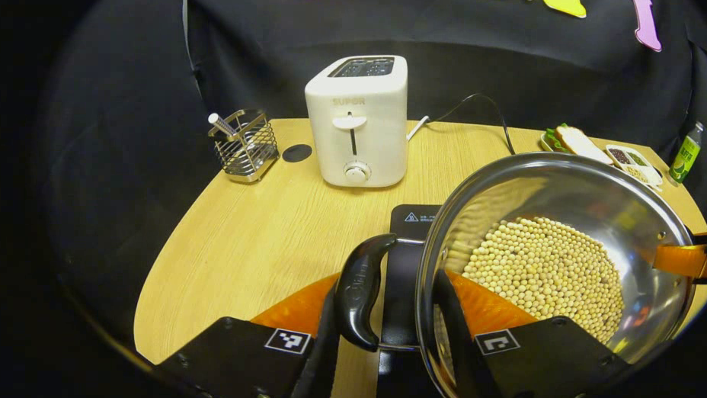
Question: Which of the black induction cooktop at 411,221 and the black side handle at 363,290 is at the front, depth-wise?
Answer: the black side handle

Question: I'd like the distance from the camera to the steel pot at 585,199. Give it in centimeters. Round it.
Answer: 17 cm

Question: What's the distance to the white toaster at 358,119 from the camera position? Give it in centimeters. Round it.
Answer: 24 cm

